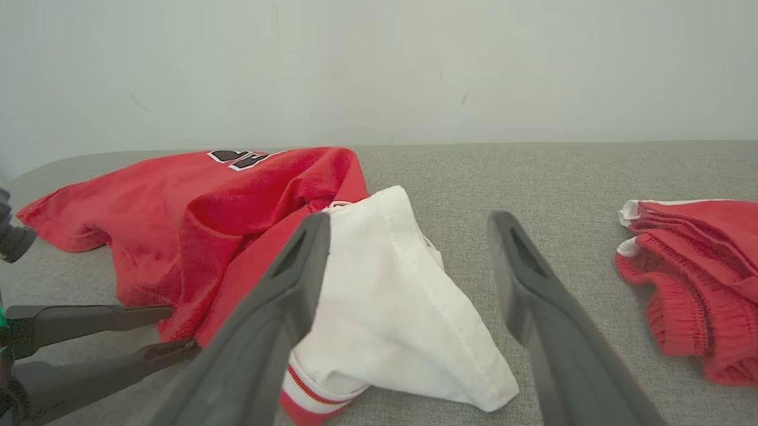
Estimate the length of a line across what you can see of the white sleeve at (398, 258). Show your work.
Physical span ≈ 10.3 cm
Opposite edges: (398, 186), (400, 391)
Span in pixels = √((400 − 398)² + (391 − 186)²) = 205 px
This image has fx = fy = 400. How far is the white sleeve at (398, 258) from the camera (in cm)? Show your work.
Distance = focal length × physical span ÷ span in pixels = 400 × 10.3 ÷ 205 = 20.1 cm
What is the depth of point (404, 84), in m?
0.564
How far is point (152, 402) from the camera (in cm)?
20.6
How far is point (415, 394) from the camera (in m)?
0.194
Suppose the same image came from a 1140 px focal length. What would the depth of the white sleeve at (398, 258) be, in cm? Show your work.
Distance = focal length × physical span ÷ span in pixels = 1140 × 10.3 ÷ 205 = 57.3 cm
